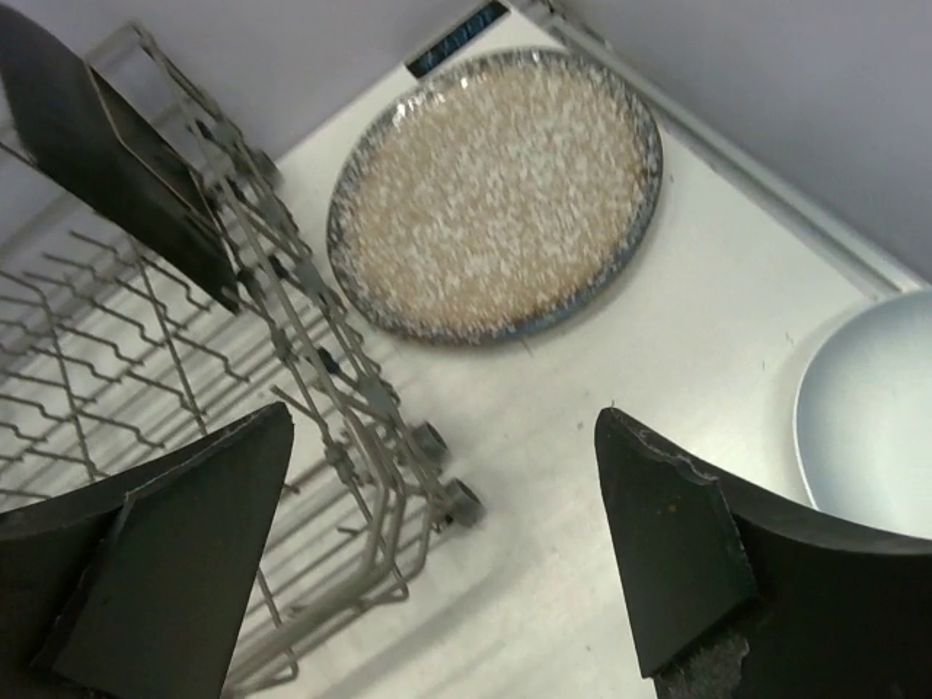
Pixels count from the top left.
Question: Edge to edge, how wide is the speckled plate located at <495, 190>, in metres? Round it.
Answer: 0.27 m

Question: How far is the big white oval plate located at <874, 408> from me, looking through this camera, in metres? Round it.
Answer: 0.32 m

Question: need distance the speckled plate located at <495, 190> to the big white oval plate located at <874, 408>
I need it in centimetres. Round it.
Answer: 30 cm

